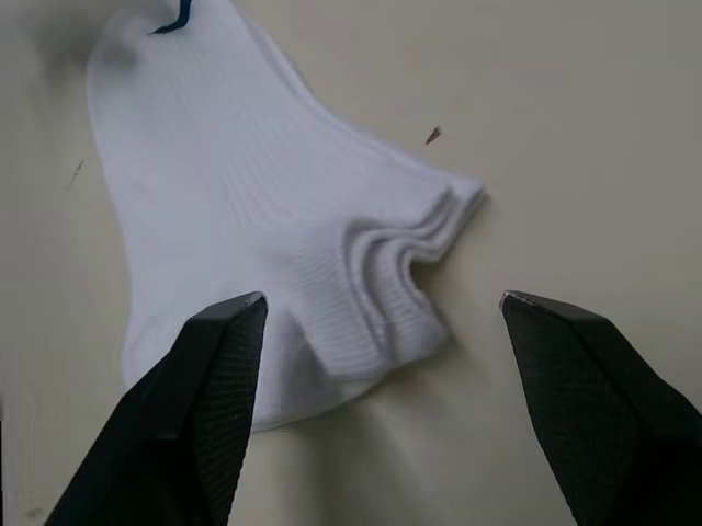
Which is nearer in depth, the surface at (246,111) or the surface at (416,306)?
surface at (416,306)
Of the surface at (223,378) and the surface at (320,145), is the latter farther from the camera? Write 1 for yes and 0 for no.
1
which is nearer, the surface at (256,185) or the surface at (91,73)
surface at (256,185)
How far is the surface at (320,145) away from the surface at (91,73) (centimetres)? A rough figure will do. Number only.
15
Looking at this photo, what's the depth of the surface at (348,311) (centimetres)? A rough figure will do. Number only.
10
